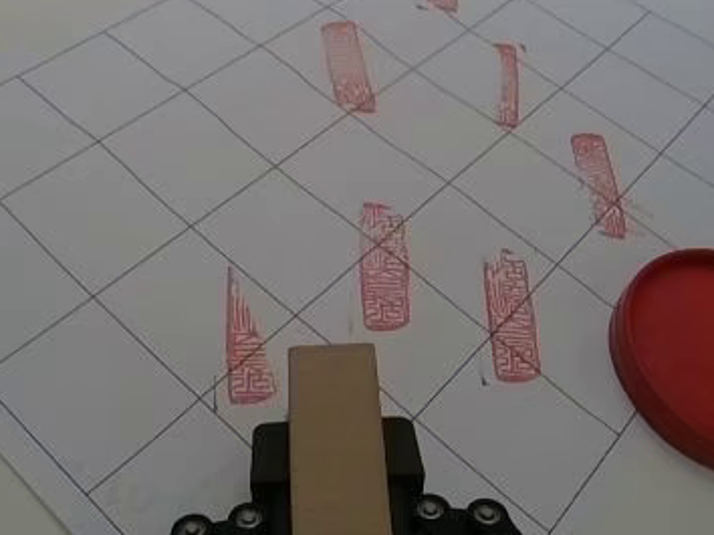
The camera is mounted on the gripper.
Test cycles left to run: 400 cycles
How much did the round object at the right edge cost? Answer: The photo can't tell.
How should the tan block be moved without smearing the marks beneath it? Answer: Lift it straight up, without dragging.
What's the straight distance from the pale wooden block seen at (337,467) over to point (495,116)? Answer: 0.14 m
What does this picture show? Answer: A black gripper holds a tan block over white paper with grid lines and several red stamped marks, with a round red object at the right.
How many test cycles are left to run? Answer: 400 cycles
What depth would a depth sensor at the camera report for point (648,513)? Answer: 0.19 m
